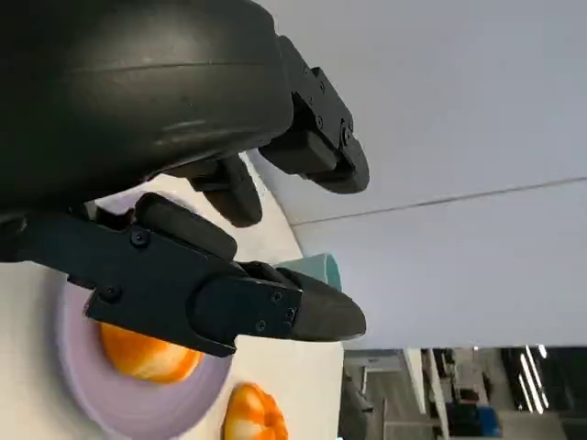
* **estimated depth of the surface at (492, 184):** 20.7 inches
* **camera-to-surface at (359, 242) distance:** 26.1 inches
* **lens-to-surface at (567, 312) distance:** 25.4 inches
